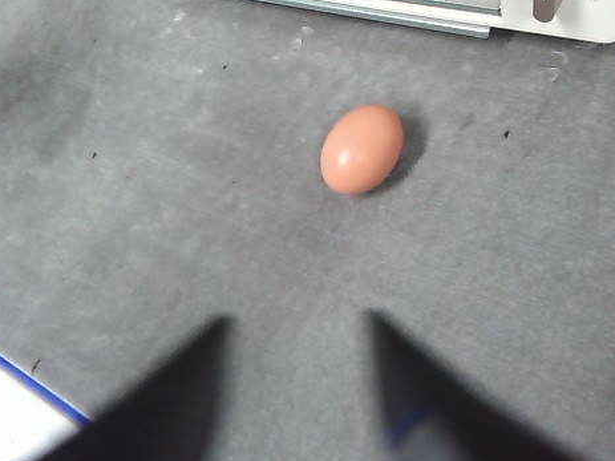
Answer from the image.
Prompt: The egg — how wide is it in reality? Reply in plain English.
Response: Roughly 4.2 cm.

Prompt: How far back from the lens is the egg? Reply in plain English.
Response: I'd estimate 33.9 cm.

